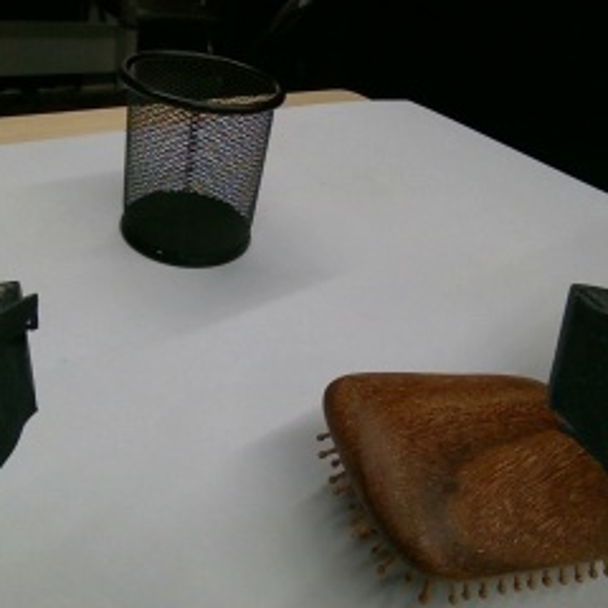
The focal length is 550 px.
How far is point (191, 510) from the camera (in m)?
0.206
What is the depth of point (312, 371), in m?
0.277
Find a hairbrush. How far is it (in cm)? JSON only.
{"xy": [492, 513], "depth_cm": 18.4}
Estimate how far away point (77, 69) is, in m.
1.633
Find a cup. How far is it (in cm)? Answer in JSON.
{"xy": [206, 231], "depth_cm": 31.6}
